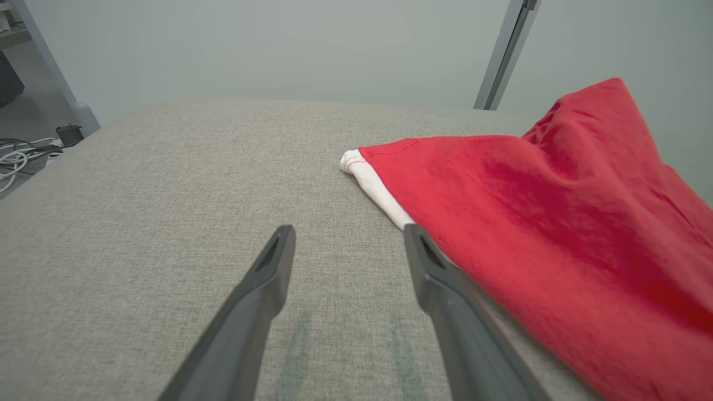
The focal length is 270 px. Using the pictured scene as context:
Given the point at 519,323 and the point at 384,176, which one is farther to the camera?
the point at 384,176

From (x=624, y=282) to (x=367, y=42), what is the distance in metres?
0.56

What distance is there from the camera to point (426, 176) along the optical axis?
19.8cm

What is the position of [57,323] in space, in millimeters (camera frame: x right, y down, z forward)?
(-156, 67, 136)

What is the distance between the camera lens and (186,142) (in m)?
0.27

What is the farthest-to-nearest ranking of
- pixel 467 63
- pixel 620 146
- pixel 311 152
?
pixel 467 63 → pixel 311 152 → pixel 620 146

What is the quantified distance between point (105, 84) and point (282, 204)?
0.66 m

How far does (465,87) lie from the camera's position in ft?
2.04

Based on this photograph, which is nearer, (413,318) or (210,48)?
(413,318)

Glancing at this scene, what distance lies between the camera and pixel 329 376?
0.12 metres

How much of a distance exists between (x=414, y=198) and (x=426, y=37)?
0.49 meters

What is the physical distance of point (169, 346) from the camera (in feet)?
0.43

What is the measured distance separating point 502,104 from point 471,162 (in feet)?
1.89

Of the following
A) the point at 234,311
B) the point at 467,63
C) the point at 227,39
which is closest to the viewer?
the point at 234,311

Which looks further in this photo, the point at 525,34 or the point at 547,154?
the point at 525,34

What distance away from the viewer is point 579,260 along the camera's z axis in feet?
0.48

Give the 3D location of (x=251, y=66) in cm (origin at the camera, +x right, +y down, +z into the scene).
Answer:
(-21.6, -27.0, 57.2)

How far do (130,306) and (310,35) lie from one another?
545 millimetres

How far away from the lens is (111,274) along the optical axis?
0.16 m

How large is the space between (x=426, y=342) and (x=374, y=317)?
0.092 feet

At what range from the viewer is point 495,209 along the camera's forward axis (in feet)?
0.57

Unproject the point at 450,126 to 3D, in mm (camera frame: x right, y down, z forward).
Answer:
(110, -80, 318)

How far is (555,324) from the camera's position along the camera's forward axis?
0.13 meters
